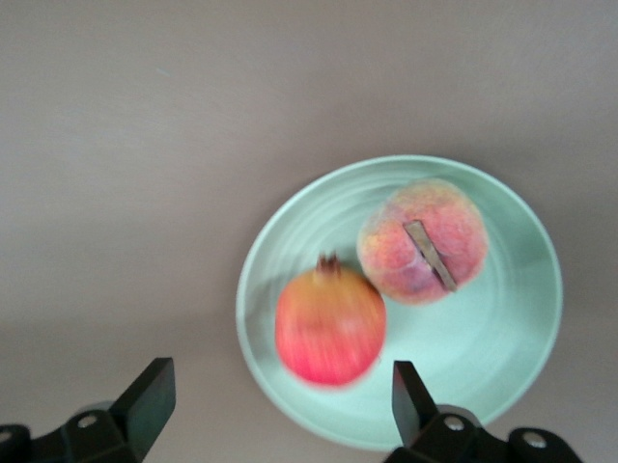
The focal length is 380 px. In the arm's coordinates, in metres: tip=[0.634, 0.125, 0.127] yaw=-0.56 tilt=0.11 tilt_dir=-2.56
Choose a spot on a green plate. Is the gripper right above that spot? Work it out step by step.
Green plate: at (521, 318)
Going straight down, the gripper lands at: (296, 315)
Error right in the picture ≈ 0.161 m
Error up in the picture ≈ -0.029 m
Picture right, in the arm's axes = (cos(yaw), sin(yaw)) = (cos(-0.56), sin(-0.56)) = (0.847, -0.531)
Picture up, in the arm's axes = (-sin(yaw), cos(yaw)) = (0.531, 0.847)
Move = error right × picture right + error up × picture up = 0.161 × (0.847, -0.531) + (-0.029) × (0.531, 0.847) = (0.121, -0.110) m
New position = tip + move = (0.634, 0.125) + (0.121, -0.110) = (0.755, 0.015) m
Distance to move = √(0.121² + (-0.110)²) = 0.164 m
Lined up (within 0.02 m)? 0.164 ≥ 0.02, so no
